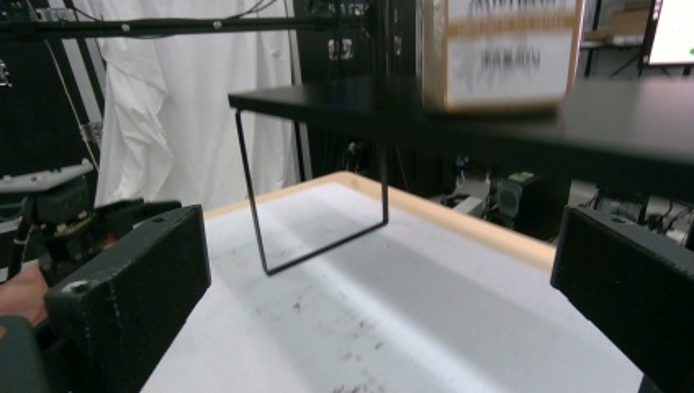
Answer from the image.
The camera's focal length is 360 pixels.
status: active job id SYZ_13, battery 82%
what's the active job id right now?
the active job id is SYZ_13.
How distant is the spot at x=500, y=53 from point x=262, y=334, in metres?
0.31
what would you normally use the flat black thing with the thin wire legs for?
holding things up off the table
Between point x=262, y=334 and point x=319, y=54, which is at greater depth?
point x=319, y=54
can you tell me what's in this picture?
a gripper's black jaws are in front of a white table with a wooden edge, where a black wire-legged shelf holds a container with a barcode label.
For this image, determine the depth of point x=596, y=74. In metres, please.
2.65
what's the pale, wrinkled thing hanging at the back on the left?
a white curtain or sheet
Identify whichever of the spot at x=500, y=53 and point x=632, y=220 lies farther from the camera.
point x=632, y=220
